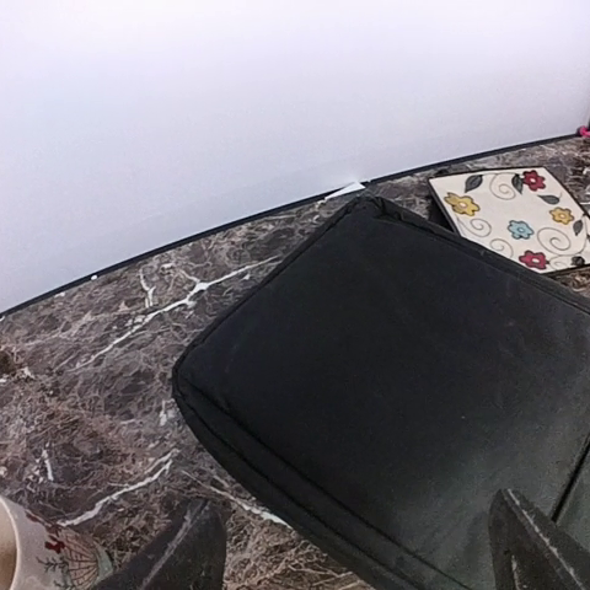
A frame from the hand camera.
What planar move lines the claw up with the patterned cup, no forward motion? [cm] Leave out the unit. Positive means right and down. (-21.2, 14.1)
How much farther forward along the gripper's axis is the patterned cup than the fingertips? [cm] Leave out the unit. 4.5
